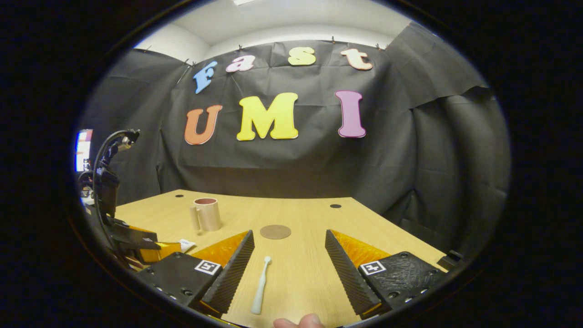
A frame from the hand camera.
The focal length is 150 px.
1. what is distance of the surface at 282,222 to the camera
450 millimetres
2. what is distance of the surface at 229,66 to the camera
840 millimetres
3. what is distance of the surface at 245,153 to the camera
784 millimetres
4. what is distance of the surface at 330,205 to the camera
630 millimetres
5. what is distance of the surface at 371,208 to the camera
731 millimetres
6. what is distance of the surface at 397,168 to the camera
693 millimetres
